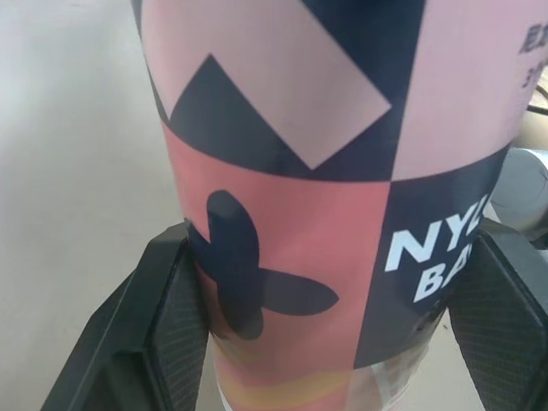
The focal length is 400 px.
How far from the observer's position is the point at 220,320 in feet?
0.245

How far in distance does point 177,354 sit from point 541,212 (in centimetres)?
35.6

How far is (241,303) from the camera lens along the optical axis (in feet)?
0.218

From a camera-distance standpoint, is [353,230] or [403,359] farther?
[403,359]

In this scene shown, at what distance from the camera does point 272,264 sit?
5.9cm

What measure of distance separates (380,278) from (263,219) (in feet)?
0.064

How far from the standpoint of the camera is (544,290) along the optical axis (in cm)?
5.9

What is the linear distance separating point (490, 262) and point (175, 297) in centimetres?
5.4

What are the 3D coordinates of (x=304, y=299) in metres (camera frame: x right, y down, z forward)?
(0.005, 0.014, 0.061)

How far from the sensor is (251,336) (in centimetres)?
7.0

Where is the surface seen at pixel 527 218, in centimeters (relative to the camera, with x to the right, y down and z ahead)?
(21.9, 1.1, 33.2)

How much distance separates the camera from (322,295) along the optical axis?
0.060 m

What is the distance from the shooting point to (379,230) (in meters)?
0.054

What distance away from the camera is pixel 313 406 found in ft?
0.256

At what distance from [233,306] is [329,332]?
0.055ft

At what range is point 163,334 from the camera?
61mm

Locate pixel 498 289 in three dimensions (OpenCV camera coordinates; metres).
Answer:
(0.038, 0.014, 0.064)
